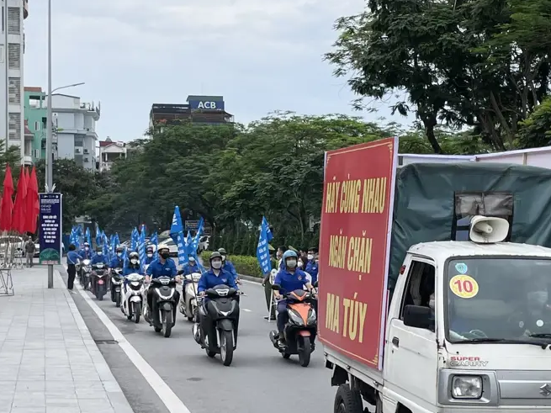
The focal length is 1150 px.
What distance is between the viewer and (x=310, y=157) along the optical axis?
2140 inches

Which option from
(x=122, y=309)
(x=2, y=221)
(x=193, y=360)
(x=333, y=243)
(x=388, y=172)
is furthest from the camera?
(x=2, y=221)

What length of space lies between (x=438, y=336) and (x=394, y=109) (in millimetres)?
27857

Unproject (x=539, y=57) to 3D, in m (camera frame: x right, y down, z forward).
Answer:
(7.39, -4.16, 32.11)

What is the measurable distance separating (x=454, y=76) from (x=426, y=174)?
2485 cm

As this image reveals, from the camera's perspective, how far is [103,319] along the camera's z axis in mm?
27354

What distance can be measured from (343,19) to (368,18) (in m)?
2.94

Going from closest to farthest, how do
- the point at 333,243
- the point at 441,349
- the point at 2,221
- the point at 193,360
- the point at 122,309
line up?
the point at 441,349 → the point at 333,243 → the point at 193,360 → the point at 122,309 → the point at 2,221

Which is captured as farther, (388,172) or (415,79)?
(415,79)

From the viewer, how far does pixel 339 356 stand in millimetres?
10068

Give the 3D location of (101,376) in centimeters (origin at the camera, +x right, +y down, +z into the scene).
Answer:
(-218, 213, 1445)

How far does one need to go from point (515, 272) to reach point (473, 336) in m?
0.75

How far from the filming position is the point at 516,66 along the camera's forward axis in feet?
108

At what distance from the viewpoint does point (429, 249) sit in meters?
8.41

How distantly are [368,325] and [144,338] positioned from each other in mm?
13268

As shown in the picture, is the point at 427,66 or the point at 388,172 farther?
the point at 427,66

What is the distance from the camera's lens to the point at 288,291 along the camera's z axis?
18.0m

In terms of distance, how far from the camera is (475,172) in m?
9.44

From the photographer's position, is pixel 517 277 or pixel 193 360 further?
pixel 193 360

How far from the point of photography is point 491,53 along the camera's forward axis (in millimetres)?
31828

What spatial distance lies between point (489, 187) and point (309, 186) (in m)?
44.3

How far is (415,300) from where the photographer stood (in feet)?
27.2

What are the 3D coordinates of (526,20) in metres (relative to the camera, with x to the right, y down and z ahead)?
(6.46, -4.78, 29.63)
